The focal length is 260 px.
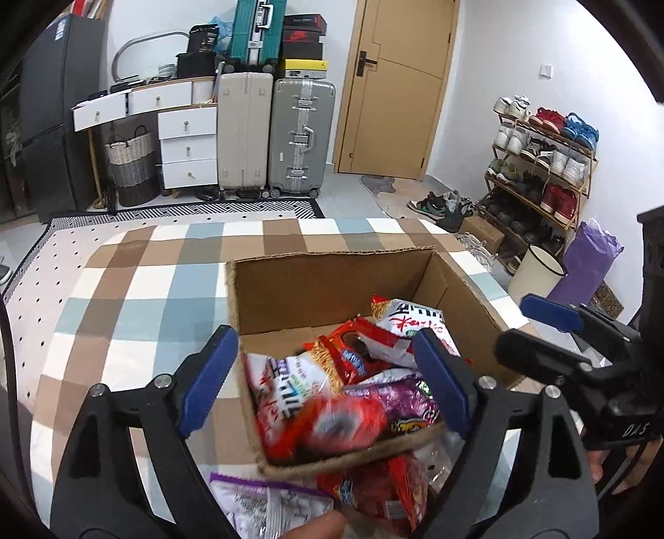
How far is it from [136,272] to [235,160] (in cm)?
146.8

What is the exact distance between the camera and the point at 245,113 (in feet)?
4.56

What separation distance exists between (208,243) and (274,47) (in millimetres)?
1554

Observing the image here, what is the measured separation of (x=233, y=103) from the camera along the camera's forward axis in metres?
1.32

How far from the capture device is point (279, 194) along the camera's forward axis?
185.0 cm

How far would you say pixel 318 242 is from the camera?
0.45 meters

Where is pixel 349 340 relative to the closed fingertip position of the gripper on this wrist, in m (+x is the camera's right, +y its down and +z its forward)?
(0.024, 0.045, 0.118)

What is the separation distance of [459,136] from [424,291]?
252.3 cm

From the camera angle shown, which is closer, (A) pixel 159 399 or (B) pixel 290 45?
(A) pixel 159 399

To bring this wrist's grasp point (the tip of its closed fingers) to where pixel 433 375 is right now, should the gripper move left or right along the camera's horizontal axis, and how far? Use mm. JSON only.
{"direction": "right", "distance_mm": 41}

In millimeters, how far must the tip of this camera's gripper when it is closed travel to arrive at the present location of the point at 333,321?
163

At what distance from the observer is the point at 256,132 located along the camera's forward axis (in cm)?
149.3

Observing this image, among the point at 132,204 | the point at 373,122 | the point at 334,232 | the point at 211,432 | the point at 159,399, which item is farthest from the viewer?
the point at 373,122

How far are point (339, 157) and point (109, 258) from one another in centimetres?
228.1

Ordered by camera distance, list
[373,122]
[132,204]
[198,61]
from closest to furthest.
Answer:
[198,61], [132,204], [373,122]

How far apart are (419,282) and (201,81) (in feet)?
5.73

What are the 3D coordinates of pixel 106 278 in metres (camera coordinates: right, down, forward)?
(-0.358, 0.028, 0.301)

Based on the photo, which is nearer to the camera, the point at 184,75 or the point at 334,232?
the point at 334,232

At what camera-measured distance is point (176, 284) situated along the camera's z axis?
1.074 ft

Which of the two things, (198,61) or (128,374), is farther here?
(198,61)

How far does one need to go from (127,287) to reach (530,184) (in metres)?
2.06

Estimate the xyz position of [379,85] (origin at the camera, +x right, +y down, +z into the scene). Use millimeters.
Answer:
(497, -1622, 1913)

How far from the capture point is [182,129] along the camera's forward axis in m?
1.33

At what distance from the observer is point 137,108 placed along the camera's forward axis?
1108 mm

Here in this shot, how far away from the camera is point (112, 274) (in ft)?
1.02

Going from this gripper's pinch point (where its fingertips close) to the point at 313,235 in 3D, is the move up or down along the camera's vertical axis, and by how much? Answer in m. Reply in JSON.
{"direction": "up", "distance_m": 0.084}

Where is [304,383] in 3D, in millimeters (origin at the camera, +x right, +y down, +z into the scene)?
(-16, 92, 176)
